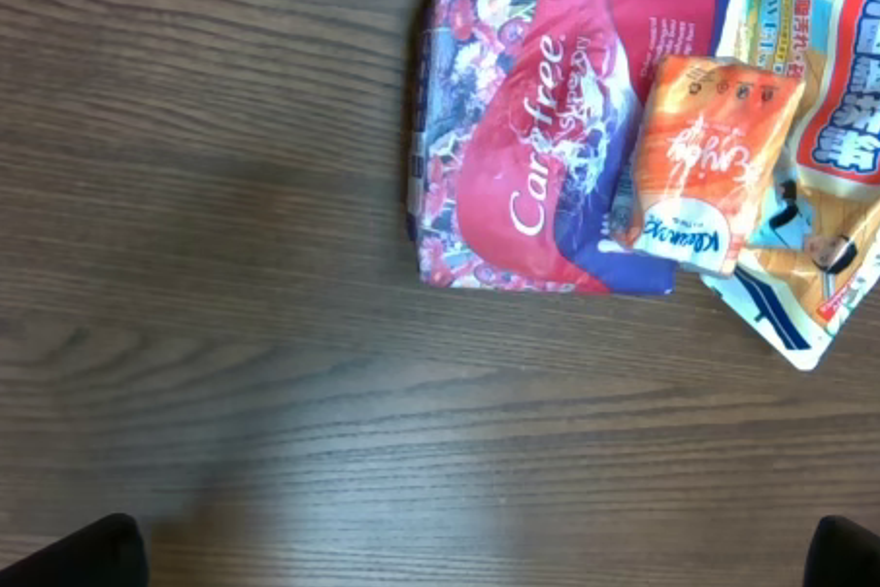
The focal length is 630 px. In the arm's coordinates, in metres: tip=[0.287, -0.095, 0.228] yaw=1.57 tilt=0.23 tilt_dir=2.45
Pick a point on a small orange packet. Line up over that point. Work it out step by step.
Small orange packet: pixel (723, 103)
Going straight down, the gripper lands at: (395, 266)
Error right in the image ≈ 0.116 m
Error up in the image ≈ 0.075 m
Image right, in the arm's axes = (cos(yaw), sin(yaw)) = (cos(1.57), sin(1.57)) = (0.001, 1.000)
Image up, in the arm's axes = (-sin(yaw), cos(yaw)) = (-1.000, 0.001)
Move = error right · image right + error up · image up = 0.116 · (0.001, 1.000) + 0.075 · (-1.000, 0.001) = (-0.075, 0.116) m
Target = tip + move = (0.287, -0.095) + (-0.075, 0.116) = (0.212, 0.021) m
Length of the move = √((-0.075)² + 0.116²) = 0.138 m
Lined up before the move (within 0.02 m)? 0.138 ≥ 0.02, so no
